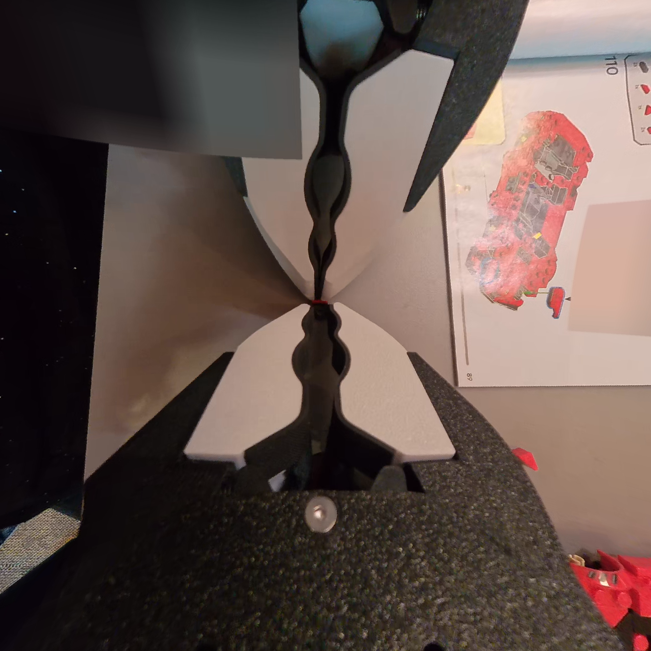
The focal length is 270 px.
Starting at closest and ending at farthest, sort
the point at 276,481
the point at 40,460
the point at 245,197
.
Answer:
1. the point at 245,197
2. the point at 276,481
3. the point at 40,460

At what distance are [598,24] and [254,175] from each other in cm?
20.2

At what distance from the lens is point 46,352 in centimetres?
16.5

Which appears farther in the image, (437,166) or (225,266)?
(225,266)

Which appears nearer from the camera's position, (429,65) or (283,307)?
(429,65)

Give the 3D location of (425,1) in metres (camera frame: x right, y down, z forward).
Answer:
(0.026, -0.085, 0.072)

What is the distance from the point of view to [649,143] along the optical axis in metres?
0.149

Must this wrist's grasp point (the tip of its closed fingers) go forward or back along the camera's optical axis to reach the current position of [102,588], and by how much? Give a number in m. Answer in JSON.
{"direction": "back", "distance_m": 0.103}

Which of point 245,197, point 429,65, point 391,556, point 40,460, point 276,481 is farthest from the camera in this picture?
point 40,460

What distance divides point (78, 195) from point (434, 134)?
0.206m

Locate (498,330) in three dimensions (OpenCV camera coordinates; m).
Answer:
(0.090, 0.002, 0.142)

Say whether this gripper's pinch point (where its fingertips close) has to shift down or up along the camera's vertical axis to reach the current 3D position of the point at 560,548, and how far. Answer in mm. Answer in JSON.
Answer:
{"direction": "down", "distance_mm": 49}

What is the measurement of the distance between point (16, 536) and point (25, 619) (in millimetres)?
903

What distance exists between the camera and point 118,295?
0.153 meters

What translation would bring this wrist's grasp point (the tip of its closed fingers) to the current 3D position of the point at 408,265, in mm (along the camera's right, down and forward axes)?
(47, -24, 4)

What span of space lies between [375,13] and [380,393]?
111mm

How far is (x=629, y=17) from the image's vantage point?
140 millimetres

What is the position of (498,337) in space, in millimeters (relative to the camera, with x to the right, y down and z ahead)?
(90, 6, 141)

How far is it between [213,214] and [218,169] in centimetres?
2.8

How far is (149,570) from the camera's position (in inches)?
1.70

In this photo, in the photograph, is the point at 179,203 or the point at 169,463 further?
the point at 179,203

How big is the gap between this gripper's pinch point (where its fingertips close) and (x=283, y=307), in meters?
0.022

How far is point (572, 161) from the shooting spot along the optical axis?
150mm

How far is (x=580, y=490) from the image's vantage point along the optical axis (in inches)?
5.15

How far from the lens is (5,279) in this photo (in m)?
0.153

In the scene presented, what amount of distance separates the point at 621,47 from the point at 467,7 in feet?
0.545

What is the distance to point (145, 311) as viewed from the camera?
15.1 cm
